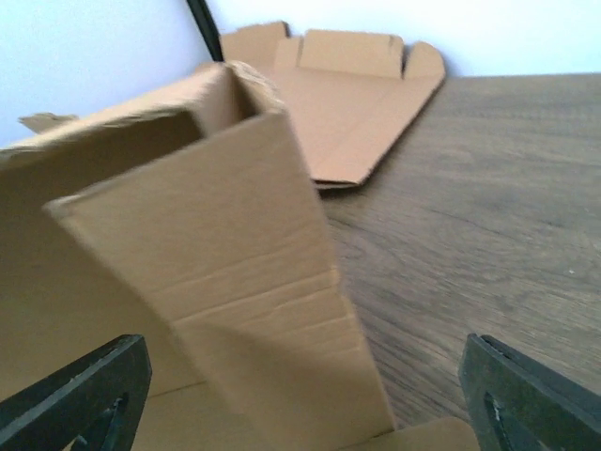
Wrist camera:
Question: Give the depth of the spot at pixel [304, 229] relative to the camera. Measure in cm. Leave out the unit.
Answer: 10.2

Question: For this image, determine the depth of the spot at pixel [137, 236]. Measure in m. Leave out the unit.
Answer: 0.092

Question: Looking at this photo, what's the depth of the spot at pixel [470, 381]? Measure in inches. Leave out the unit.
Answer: 3.5

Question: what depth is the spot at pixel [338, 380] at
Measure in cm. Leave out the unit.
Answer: 15.0

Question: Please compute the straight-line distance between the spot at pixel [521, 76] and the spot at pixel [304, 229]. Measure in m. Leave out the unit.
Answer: 0.457

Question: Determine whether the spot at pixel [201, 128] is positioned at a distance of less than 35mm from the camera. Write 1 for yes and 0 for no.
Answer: 0

